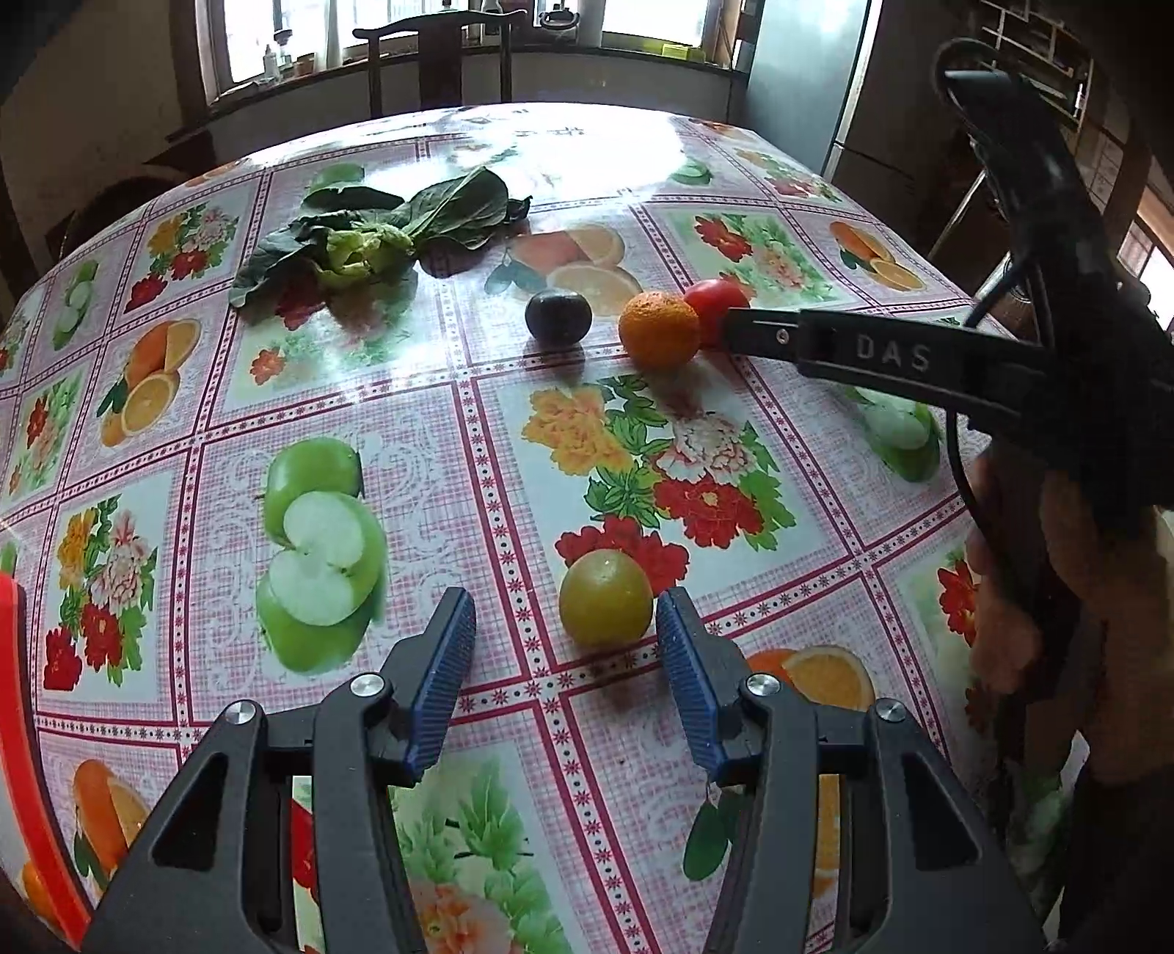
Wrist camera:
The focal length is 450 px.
Query: Cropping slivers off the image's lower edge, which object is lost sooner, the plum or the yellow-green round fruit at (x=606, y=596)?
Result: the yellow-green round fruit
Query: With y measured downward from the top of the image, whose center has the lower y number, the plum or the yellow-green round fruit at (x=606, y=596)?
Result: the plum
